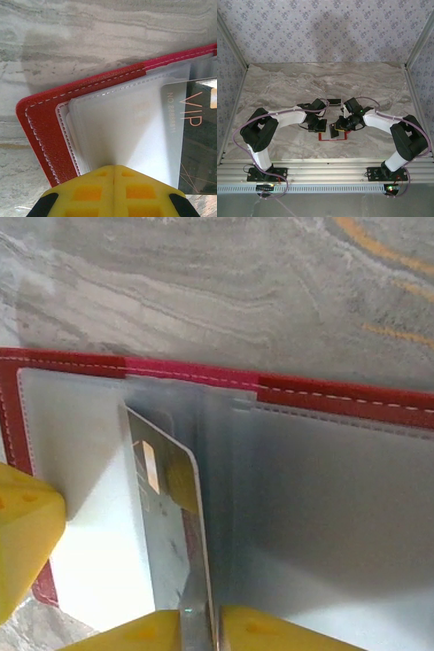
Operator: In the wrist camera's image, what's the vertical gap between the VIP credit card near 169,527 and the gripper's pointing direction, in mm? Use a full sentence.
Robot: Measured in the wrist cam image, the VIP credit card near 169,527's vertical distance from the end effector's aim line is 7 mm up.
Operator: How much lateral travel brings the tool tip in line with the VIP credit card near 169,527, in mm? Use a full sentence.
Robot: With respect to the gripper tips, the lateral displacement of the VIP credit card near 169,527 is 8 mm to the left.
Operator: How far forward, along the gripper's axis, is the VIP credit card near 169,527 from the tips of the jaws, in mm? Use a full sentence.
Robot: Moving straight along its axis, the tool tip reaches the level of the VIP credit card near 169,527 after 27 mm.
